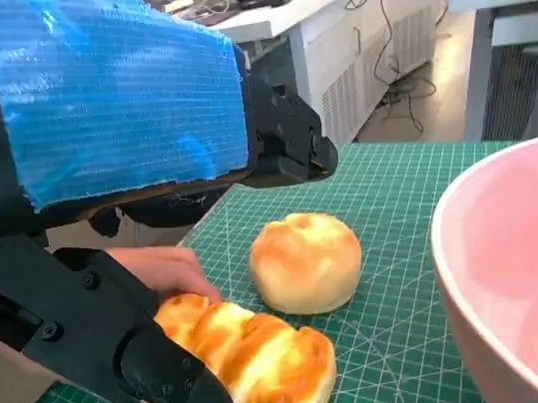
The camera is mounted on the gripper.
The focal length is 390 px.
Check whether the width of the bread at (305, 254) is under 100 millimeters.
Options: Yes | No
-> Yes
